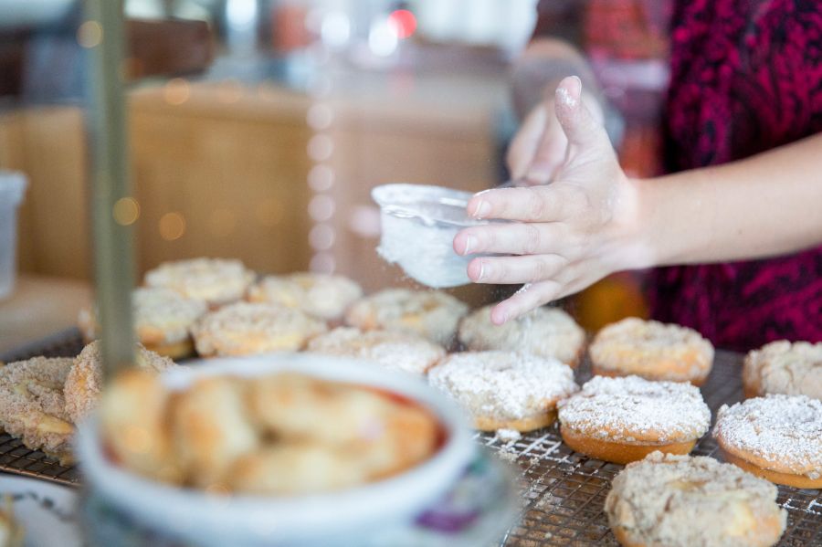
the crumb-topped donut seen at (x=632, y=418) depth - 82.3 centimetres
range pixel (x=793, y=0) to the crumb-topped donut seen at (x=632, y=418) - 41.8 centimetres
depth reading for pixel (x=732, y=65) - 112.3 centimetres
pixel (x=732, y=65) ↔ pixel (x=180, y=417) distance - 71.4 centimetres
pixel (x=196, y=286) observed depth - 107.2 centimetres
